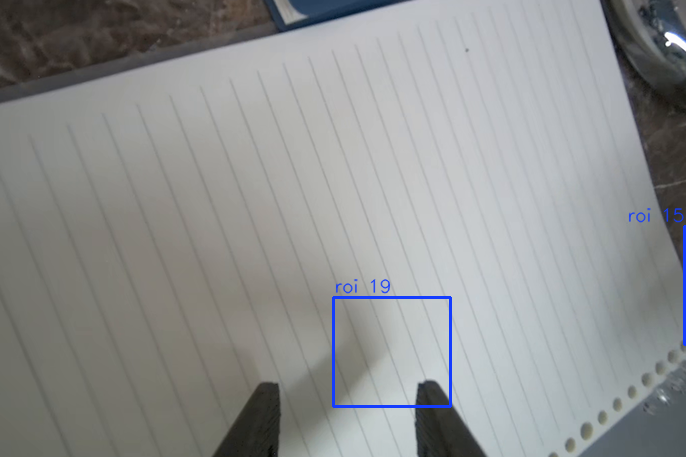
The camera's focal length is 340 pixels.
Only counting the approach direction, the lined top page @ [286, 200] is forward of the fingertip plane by 4cm.
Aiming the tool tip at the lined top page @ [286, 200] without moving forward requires 2cm to the left and 4cm up.
